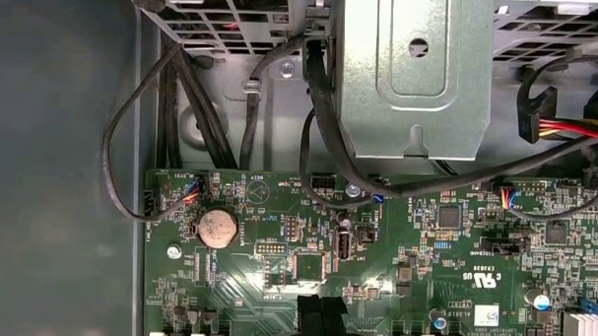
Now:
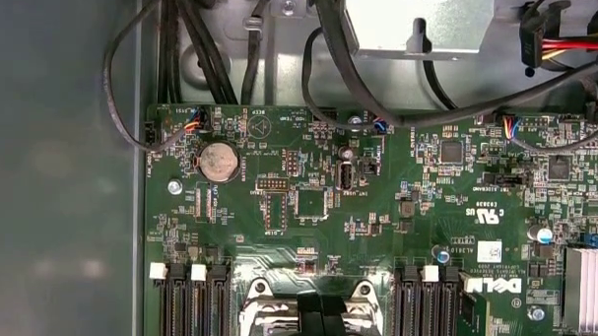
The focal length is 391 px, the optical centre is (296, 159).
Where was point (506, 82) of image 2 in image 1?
[505, 144]
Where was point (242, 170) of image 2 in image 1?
[241, 236]
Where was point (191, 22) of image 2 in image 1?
[190, 85]
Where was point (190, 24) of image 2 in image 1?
[189, 87]
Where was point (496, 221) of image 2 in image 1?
[493, 285]
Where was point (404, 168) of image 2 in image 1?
[401, 233]
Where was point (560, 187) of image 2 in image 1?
[557, 251]
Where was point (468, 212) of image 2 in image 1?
[465, 276]
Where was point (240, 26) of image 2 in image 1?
[239, 87]
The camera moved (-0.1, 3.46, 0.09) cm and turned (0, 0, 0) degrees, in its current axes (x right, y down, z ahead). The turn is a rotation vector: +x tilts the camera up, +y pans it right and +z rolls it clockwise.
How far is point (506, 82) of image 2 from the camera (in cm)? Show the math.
Match in image 1: (505, 144)
Lens distortion: small
Without the rotation = (505, 144) rotated by (0, 0, 0) degrees = (505, 144)
Parallax in y = 144 - 82 = 62 px
Pixels from centre = 144 - 159 = -15 px
Depth = (focal length * move down - pixels from centre * move ahead) / parallax = (391 * 3.46 - (-15) * 0.09) / 62 = (1352.86 - (-1.35)) / 62 = 1354.21 / 62 = 21.8 cm
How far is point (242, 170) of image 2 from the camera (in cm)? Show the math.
Match in image 1: (241, 236)
Lens distortion: small
Without the rotation = (241, 236) rotated by (0, 0, 0) degrees = (241, 236)
Parallax in y = 236 - 170 = 66 px
Pixels from centre = 236 - 159 = 77 px
Depth = (focal length * move down - pixels from centre * move ahead) / parallax = (391 * 3.46 - 77 * 0.09) / 66 = (1352.86 - 6.93) / 66 = 1345.93 / 66 = 20.4 cm
